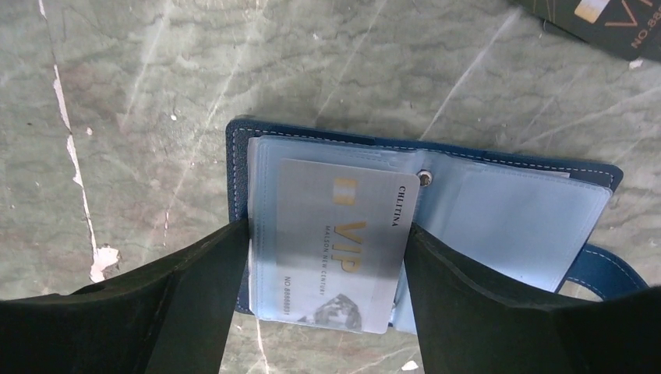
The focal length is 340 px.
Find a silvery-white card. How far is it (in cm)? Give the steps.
Pixel: (345, 204)
Edge pixels: (276, 239), (403, 255)
Apparent size = √((403 − 276)² + (255 − 239)²) = 128 px
Real size ≈ 5.2 cm
Depth = focal length × real size ÷ apparent size = 340 × 5.2 ÷ 128 = 13.8 cm
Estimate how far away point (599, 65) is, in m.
0.122
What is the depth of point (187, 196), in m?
0.149
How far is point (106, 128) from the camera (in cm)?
13.5
